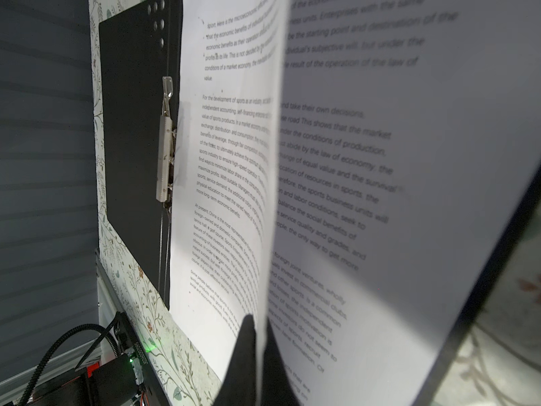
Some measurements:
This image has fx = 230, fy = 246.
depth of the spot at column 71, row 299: 22in
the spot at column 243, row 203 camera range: 6in
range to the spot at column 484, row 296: 3in
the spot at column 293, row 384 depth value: 6in
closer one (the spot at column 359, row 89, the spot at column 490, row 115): The spot at column 490, row 115
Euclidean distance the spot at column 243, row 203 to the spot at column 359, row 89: 4in
